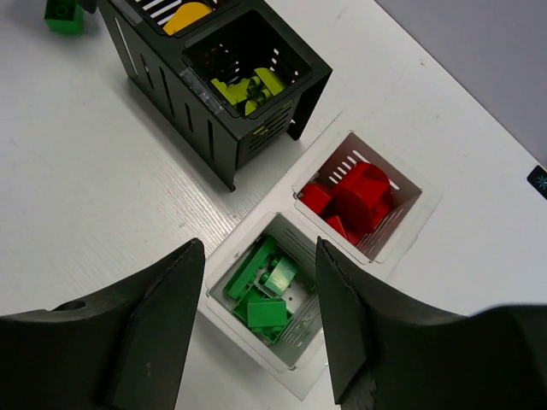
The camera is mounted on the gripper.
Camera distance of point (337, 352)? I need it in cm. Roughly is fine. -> About 10 cm from the camera.
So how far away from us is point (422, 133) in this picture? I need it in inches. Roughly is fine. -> 17 in from the camera.
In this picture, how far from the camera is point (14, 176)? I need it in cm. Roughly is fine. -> Its depth is about 34 cm.
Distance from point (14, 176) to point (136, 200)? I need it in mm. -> I get 125 mm.
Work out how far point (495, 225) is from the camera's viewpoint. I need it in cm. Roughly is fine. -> I'd estimate 42 cm.
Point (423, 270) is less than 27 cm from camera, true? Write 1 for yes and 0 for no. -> 0
